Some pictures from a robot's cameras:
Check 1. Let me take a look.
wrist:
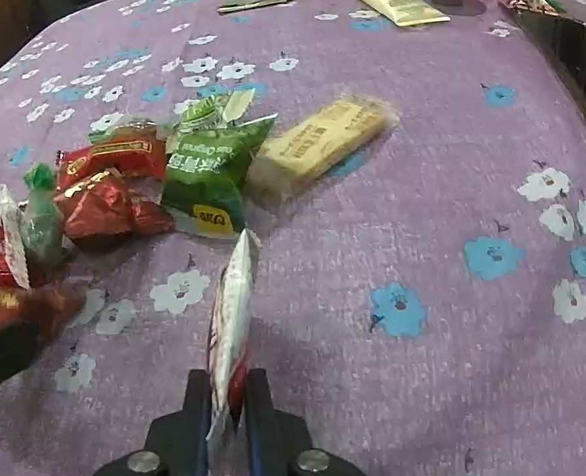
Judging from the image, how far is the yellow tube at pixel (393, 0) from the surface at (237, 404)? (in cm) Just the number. 34.0
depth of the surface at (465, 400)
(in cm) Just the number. 11.6
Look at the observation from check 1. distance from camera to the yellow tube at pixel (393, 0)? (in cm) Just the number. 30.4
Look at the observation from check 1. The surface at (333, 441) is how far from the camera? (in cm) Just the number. 11.5
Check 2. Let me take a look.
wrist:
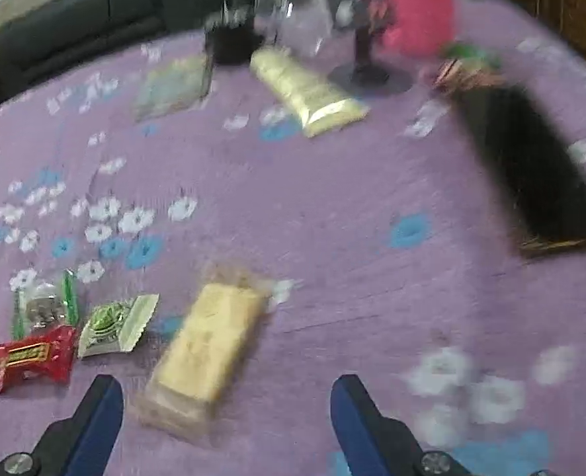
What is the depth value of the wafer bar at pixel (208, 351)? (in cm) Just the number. 18.4
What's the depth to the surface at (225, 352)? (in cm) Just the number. 18.2
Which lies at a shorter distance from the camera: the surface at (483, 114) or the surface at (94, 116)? surface at (483, 114)
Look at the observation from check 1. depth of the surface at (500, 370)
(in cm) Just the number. 12.0
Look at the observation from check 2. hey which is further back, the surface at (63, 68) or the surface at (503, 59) surface at (63, 68)
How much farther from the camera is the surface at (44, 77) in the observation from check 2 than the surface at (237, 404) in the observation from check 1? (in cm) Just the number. 113.1
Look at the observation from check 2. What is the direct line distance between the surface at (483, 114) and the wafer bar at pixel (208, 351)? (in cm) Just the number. 24.4
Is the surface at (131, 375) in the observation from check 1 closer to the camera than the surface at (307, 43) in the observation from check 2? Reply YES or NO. YES
